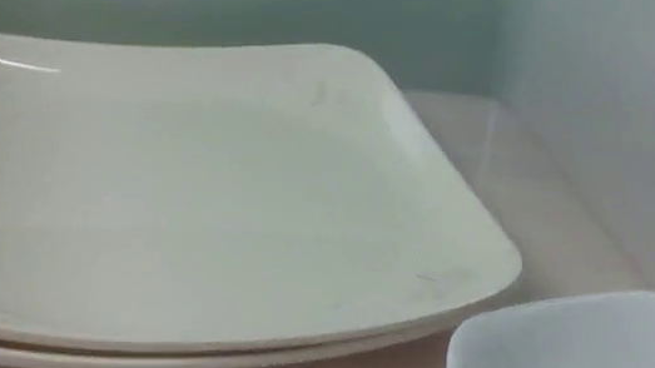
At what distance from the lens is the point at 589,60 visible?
551mm

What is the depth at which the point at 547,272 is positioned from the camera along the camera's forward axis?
0.490 m

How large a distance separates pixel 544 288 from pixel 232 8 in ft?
0.769

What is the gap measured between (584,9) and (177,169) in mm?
218

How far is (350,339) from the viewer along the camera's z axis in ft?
1.289

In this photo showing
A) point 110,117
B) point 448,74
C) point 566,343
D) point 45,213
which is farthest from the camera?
point 448,74

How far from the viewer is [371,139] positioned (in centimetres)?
54.2

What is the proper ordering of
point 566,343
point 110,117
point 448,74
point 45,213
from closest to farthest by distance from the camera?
point 566,343
point 45,213
point 110,117
point 448,74

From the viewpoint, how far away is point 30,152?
1.648 feet

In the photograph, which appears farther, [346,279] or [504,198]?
[504,198]

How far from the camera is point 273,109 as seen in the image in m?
0.567

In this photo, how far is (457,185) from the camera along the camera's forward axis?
0.490m

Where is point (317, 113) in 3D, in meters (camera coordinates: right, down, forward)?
(-0.005, -0.035, 0.564)

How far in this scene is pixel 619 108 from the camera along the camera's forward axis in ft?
1.710

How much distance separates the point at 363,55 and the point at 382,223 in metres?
0.126

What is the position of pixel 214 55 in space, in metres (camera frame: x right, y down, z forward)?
(-0.059, -0.067, 0.594)

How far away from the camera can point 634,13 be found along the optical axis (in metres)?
0.515

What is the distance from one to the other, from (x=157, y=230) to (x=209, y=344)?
9.9 cm

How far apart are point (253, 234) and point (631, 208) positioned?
0.560ft

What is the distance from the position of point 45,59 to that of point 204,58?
80mm

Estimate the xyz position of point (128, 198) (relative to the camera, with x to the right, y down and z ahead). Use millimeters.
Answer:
(-84, 6, 479)

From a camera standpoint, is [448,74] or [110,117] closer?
[110,117]

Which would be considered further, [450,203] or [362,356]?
[450,203]
